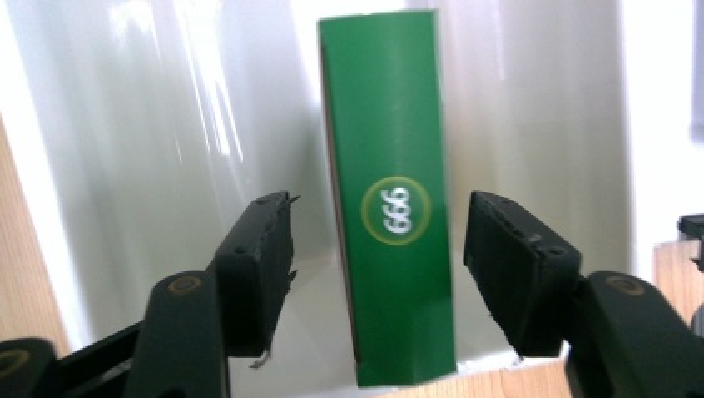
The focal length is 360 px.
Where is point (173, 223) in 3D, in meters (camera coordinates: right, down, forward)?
(-0.111, 0.016, 0.223)

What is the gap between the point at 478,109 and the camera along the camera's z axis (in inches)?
8.97

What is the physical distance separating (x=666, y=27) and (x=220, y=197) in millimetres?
279

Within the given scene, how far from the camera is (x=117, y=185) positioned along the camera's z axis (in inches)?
8.53

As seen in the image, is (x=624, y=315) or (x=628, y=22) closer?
(x=624, y=315)

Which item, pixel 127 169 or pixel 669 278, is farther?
pixel 669 278

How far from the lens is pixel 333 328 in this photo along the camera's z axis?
0.242 m

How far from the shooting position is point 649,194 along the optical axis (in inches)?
8.66

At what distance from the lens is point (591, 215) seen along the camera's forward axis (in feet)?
0.764

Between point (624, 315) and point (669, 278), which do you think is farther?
point (669, 278)

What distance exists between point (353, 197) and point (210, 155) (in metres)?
0.154

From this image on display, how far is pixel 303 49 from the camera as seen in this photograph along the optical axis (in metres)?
0.216

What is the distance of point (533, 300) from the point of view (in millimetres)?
74

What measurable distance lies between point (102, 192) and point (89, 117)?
0.044m

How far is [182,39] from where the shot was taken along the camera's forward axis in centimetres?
20.9

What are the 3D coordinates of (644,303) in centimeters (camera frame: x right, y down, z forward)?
(5.1, 1.8, 6.3)

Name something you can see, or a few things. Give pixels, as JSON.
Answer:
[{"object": "green box", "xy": [390, 200]}]

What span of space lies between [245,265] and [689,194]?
0.901 feet
